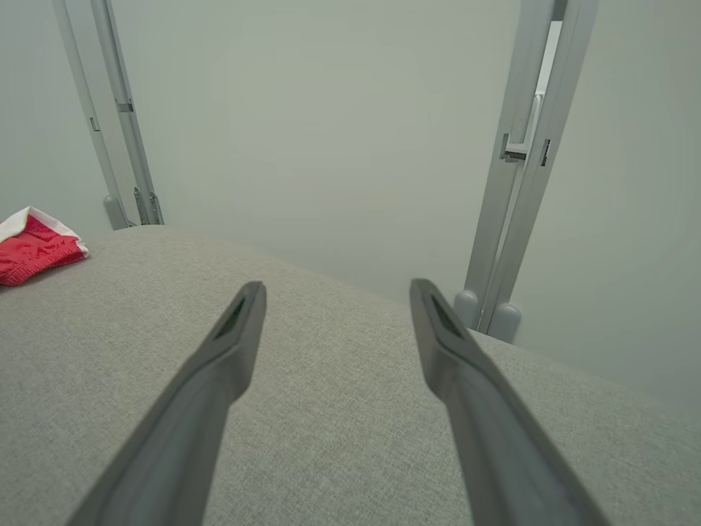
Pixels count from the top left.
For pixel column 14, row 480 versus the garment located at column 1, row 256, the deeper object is the garment located at column 1, row 256.
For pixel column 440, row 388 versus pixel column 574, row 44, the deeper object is pixel column 574, row 44.
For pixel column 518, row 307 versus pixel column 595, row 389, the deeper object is pixel column 518, row 307.
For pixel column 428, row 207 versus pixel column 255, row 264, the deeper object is pixel column 428, row 207.
